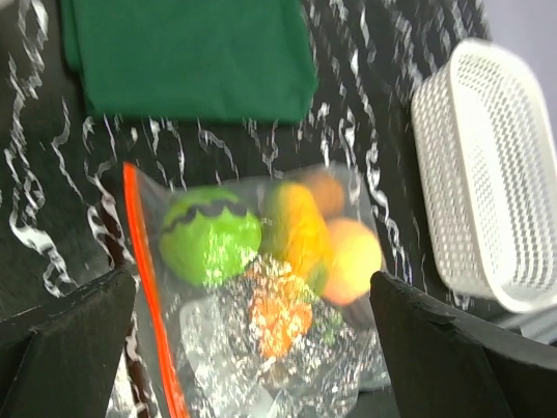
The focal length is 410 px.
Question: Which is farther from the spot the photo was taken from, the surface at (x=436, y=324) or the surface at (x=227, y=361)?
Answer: surface at (x=227, y=361)

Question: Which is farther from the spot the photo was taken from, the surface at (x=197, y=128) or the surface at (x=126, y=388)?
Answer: surface at (x=197, y=128)

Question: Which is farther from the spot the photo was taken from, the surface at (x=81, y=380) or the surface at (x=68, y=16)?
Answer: surface at (x=68, y=16)

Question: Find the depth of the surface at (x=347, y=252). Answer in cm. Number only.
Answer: 38.3

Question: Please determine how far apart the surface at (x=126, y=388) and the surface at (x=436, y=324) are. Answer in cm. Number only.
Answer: 29.4

